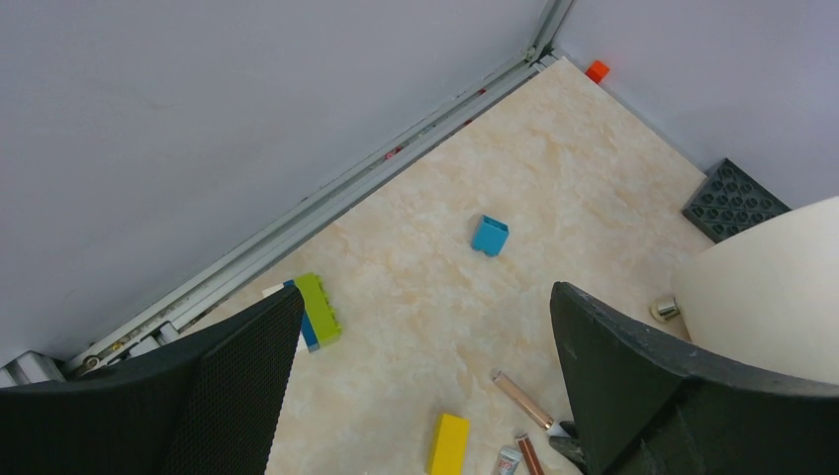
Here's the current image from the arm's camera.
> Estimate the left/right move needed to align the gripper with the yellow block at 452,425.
Right by 2.3 centimetres
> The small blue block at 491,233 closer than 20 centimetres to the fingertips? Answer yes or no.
No
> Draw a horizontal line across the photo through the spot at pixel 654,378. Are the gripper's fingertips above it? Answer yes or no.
Yes
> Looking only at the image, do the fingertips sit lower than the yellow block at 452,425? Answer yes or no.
No
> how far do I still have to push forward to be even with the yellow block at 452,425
3.3 centimetres
